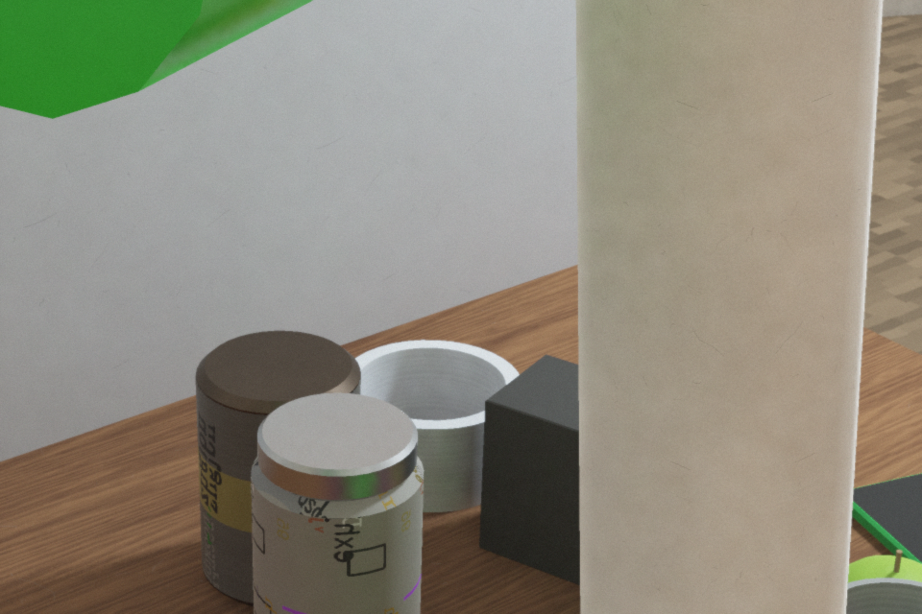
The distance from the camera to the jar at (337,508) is 792 mm.
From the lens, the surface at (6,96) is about 407 mm away.
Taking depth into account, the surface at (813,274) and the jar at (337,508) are 311 mm apart.
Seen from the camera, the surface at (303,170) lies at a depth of 1074 mm.
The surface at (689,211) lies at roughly 520 mm from the camera.
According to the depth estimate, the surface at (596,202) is 541 mm from the camera.
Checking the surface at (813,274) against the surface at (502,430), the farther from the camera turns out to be the surface at (502,430).
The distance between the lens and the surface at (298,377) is 878 mm.
